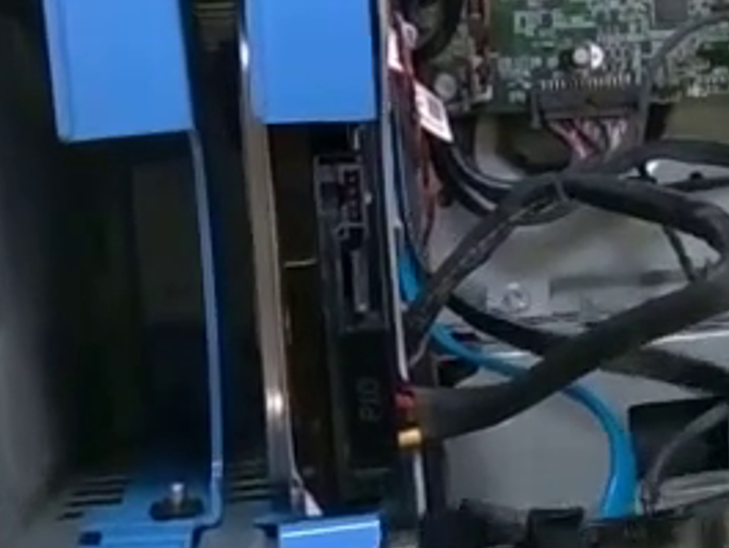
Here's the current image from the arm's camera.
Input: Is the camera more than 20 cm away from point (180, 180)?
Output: Yes
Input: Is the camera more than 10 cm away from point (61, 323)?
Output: Yes
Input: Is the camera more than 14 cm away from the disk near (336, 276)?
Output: Yes
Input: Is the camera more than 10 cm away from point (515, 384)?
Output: Yes
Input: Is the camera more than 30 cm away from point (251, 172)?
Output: No
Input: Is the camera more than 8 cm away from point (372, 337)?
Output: Yes
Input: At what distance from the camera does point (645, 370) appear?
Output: 25 cm
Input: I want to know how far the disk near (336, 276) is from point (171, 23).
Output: 5 cm
